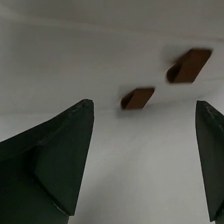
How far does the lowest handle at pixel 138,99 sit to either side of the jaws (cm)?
It comes to 0.8 centimeters left.

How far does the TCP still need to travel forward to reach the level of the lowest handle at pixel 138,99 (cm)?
Roughly 5.9 centimeters ahead of the tips.

